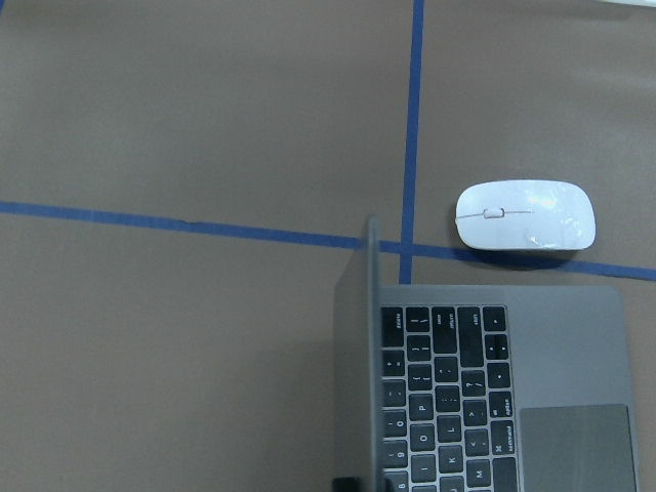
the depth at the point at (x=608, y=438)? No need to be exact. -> 34 centimetres from the camera.
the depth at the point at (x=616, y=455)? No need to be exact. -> 34 centimetres from the camera.
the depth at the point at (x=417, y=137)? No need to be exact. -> 42 centimetres from the camera.
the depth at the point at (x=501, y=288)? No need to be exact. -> 37 centimetres from the camera.
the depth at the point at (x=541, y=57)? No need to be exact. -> 45 centimetres from the camera.
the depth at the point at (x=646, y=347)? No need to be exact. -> 38 centimetres from the camera.
